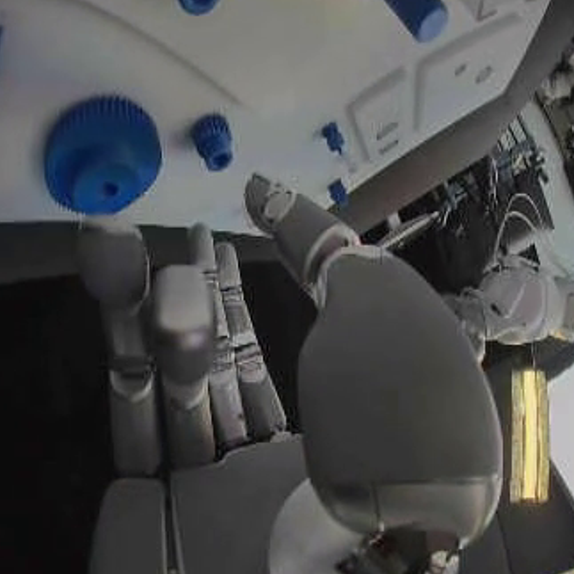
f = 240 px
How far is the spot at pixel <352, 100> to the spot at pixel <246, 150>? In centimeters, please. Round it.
9

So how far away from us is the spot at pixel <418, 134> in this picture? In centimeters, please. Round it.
24

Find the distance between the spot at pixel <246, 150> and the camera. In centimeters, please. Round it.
16

